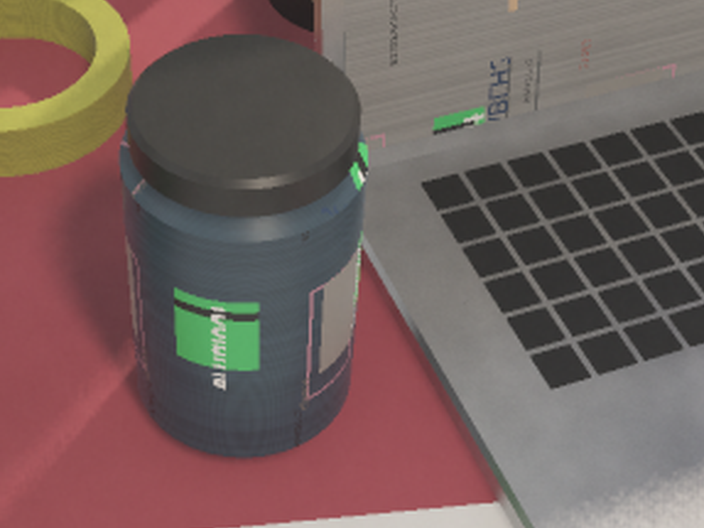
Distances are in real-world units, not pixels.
range the spot at (665, 45) to the spot at (13, 57):
278 mm.
the spot at (665, 45) observed depth:
635 mm.
distance camera to the spot at (13, 57):
666 mm.
3D dist the spot at (325, 330) to the spot at (6, 224):
170 mm.
